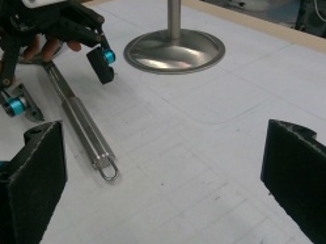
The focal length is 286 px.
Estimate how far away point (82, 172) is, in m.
0.25
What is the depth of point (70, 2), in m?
0.28
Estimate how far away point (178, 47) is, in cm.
39.8
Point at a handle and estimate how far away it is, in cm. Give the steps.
Position in the image: (82, 127)
Edge pixels: (72, 126), (91, 116)
Size in pixels = sqrt((91 - 72)^2 + (126 - 116)^2) = 21 px
Physical size ≈ 2.1 cm
Depth = focal length * physical size / size in pixels = 286 * 2.1 / 21 = 28.6 cm
